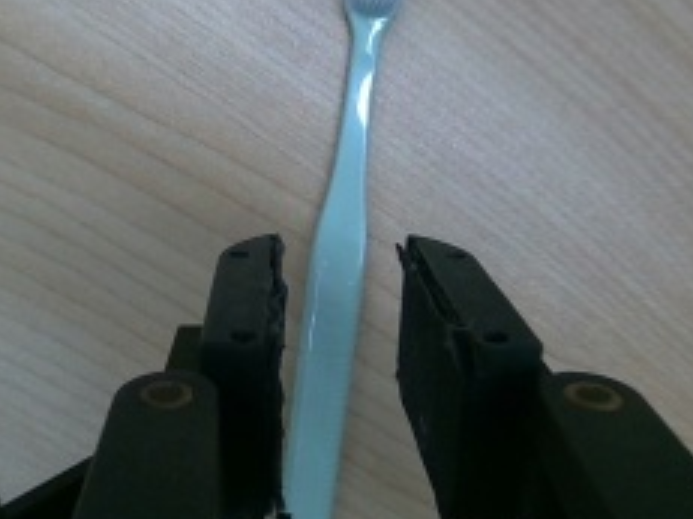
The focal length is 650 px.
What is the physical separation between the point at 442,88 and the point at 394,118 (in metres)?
0.013

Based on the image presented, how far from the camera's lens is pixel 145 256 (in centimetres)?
14.7

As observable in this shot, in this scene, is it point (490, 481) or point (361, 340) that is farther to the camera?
point (361, 340)

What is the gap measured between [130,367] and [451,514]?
0.312 ft

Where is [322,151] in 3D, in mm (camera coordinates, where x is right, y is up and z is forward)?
(-6, 25, 148)

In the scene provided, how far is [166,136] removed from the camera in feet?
0.470

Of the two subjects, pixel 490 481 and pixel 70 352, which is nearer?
pixel 490 481

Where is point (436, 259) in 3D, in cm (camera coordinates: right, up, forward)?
(1.3, 0.0, 9.5)

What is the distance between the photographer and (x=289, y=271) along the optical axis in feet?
0.498

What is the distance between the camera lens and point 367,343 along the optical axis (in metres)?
0.157

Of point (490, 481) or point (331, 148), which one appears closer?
point (490, 481)

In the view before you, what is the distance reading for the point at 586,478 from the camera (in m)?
0.061

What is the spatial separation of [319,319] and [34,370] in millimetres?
68

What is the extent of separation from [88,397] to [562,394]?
0.382ft

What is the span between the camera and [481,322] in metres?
0.080

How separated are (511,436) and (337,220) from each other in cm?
8.0

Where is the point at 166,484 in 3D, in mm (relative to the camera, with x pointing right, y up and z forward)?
(-16, -20, 56)

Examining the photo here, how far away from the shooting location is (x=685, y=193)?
0.160 metres

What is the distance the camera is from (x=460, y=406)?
0.250 feet

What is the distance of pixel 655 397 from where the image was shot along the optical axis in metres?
0.168

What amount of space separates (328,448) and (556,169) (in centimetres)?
8.5
